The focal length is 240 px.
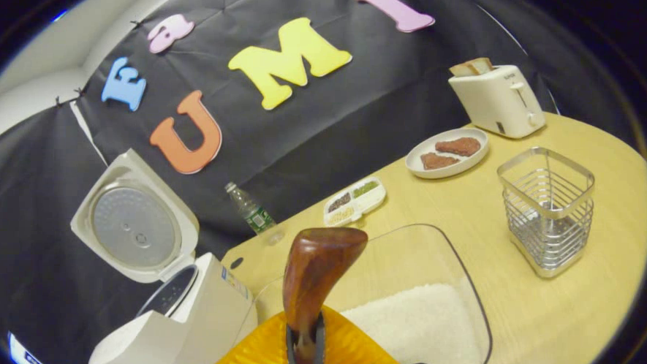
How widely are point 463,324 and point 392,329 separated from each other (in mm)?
77

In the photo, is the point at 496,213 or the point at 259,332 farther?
the point at 496,213

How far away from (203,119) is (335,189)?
1.806 ft

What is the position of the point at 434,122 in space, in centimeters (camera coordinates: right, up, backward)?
(36.3, 23.3, -68.2)

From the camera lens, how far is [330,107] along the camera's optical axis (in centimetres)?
70.4

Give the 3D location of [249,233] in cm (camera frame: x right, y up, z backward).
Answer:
(-28.1, -21.9, -83.9)

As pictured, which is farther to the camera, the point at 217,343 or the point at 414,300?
the point at 414,300

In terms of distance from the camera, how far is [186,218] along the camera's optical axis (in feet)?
1.039

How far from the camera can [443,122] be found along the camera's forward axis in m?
0.678

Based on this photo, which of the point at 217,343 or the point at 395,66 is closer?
the point at 217,343

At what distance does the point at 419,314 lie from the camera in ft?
0.620

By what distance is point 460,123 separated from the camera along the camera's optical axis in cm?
67.1

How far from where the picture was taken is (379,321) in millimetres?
207

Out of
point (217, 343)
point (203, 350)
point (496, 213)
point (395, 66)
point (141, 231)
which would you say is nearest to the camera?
point (203, 350)

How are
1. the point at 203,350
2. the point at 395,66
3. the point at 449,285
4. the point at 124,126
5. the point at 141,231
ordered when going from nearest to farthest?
the point at 203,350, the point at 449,285, the point at 141,231, the point at 395,66, the point at 124,126

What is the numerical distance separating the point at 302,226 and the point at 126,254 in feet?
1.463

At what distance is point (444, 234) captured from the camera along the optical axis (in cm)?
29.1

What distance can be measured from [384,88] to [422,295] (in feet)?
2.159

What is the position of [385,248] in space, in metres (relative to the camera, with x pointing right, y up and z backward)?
(0.099, -0.113, -0.342)

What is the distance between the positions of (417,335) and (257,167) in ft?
2.356

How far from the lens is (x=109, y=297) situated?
474 mm

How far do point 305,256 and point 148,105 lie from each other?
3.366 feet

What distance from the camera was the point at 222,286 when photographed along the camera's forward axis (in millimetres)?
254
